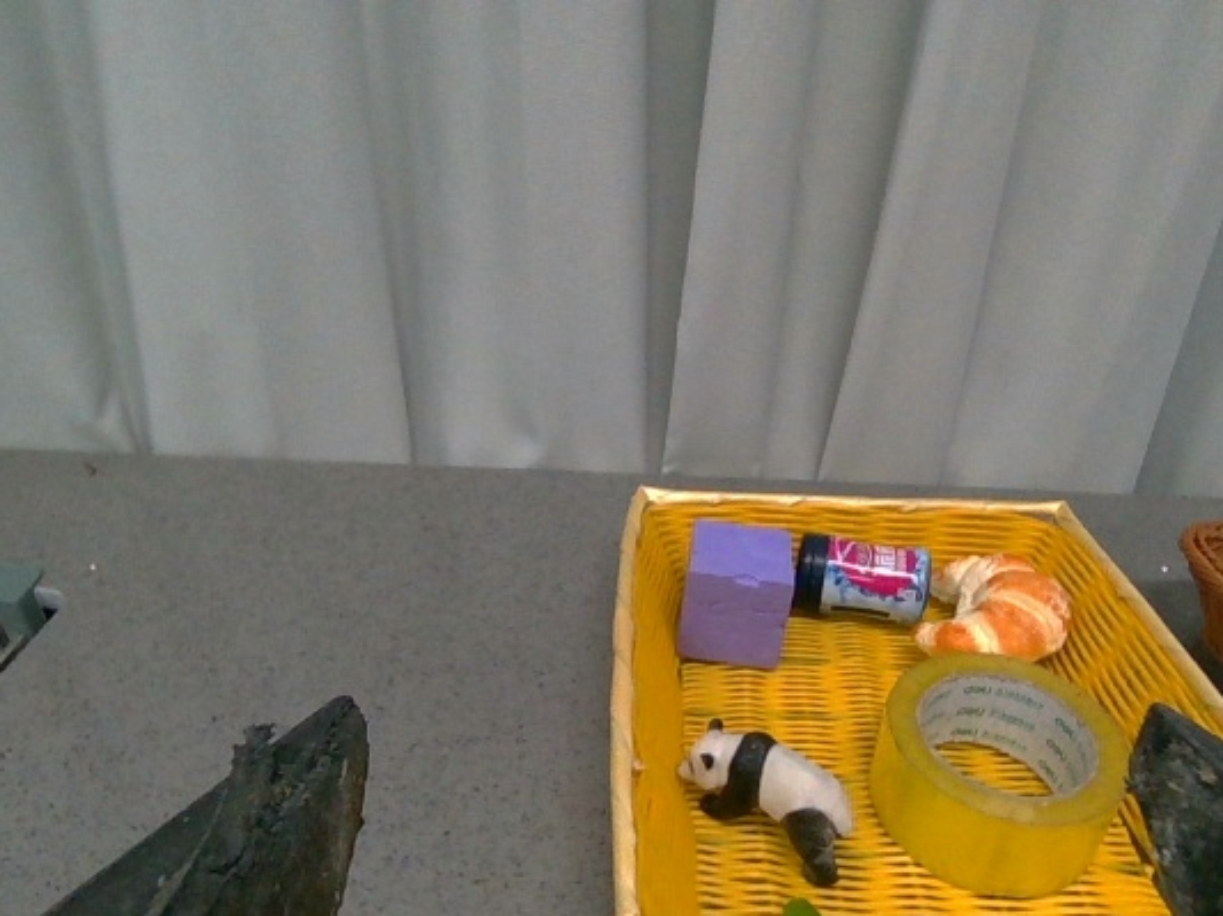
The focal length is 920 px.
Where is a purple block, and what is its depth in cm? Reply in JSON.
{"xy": [742, 572], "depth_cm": 49.9}
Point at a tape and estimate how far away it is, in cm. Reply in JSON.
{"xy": [987, 839], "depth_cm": 39.3}
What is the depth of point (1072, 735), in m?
0.443
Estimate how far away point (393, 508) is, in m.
0.674
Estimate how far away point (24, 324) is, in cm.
66.2
